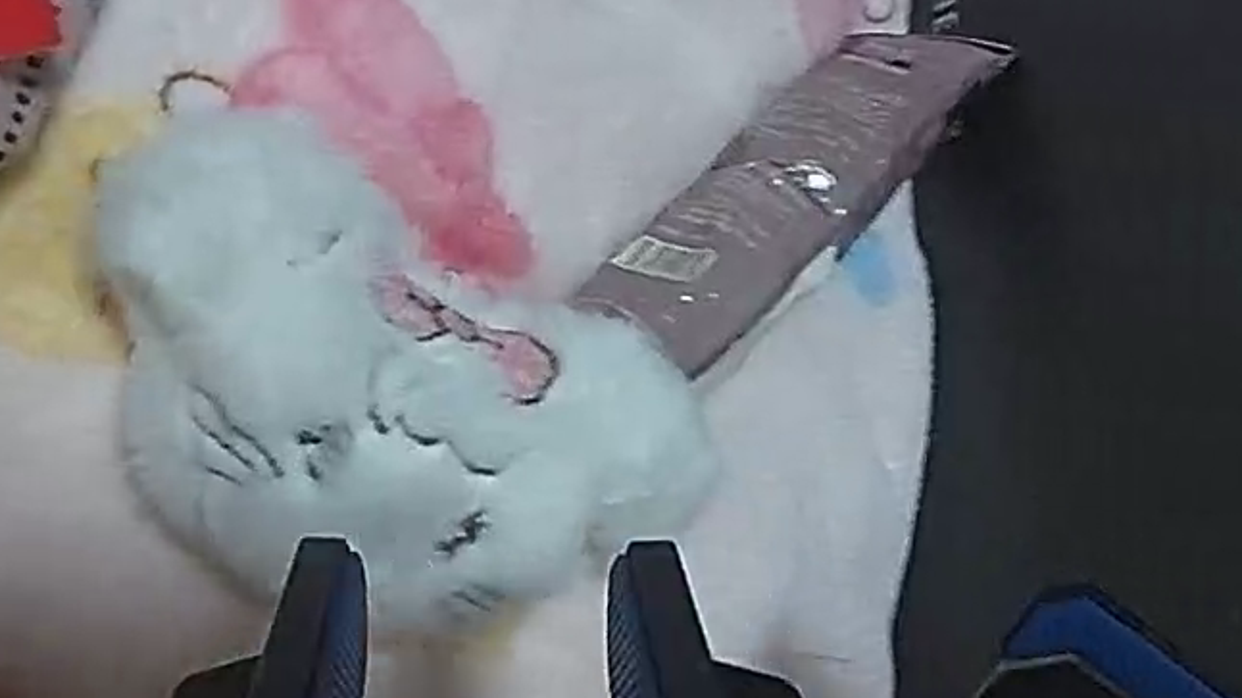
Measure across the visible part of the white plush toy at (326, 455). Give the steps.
Real size ≈ 5.3 cm
Edges: (245, 584), (441, 275)
Size in the image = √((441 − 245)² + (584 − 275)²) = 366 px
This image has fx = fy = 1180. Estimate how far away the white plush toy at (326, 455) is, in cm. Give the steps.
Distance from the camera = focal length × real size / size in the image = 1180 × 5.3 / 366 = 17.1 cm
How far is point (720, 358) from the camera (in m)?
0.21
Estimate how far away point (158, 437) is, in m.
0.16
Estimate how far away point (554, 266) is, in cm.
21.8
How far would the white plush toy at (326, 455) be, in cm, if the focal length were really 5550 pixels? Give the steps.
Distance from the camera = focal length × real size / size in the image = 5550 × 5.3 / 366 = 80.4 cm
